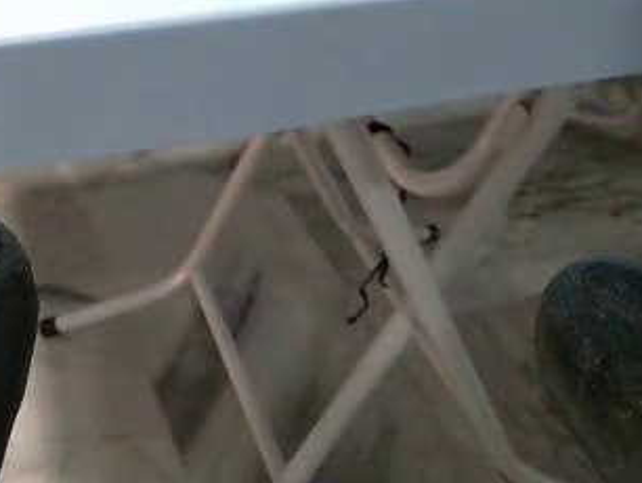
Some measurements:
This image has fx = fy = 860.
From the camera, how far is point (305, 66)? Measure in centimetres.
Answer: Roughly 26.1 centimetres.
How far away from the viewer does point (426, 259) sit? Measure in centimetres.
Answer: It's roughly 69.1 centimetres from the lens.
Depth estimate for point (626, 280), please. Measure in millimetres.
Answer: 96 millimetres from the camera.
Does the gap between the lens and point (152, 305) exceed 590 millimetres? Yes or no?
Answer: yes
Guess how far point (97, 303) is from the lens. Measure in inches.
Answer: About 44.7 inches.
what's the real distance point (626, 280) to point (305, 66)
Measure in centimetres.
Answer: Around 17.9 centimetres, point to point.
